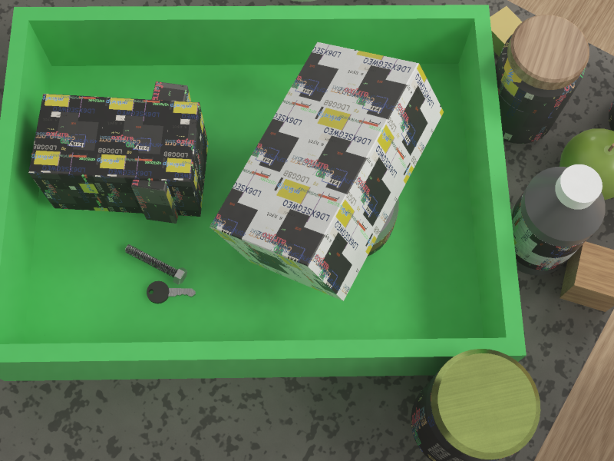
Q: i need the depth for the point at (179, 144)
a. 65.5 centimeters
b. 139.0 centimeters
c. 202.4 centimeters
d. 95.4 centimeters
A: a. 65.5 centimeters
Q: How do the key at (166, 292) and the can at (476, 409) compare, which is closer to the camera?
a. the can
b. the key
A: a. the can
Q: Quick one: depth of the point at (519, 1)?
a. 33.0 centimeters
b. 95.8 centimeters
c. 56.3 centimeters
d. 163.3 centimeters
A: d. 163.3 centimeters
